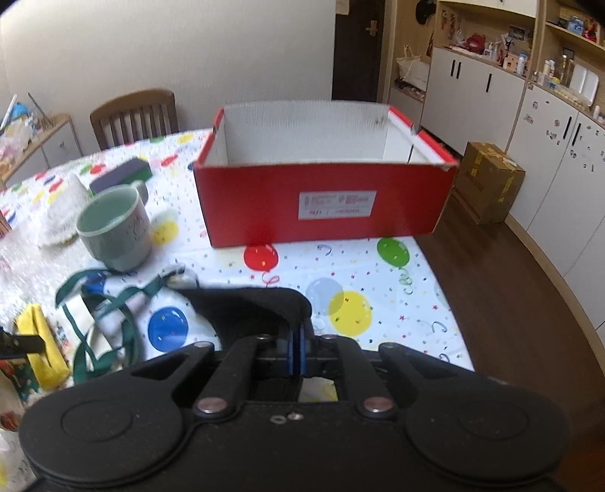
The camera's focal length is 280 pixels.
farther one between the spot at pixel x=461, y=270 and the spot at pixel x=265, y=452 = The spot at pixel x=461, y=270
depth reading for the spot at pixel x=105, y=366 = 7.4 inches
nearest to cam (the spot at pixel x=340, y=303|the spot at pixel x=243, y=133) = The spot at pixel x=340, y=303
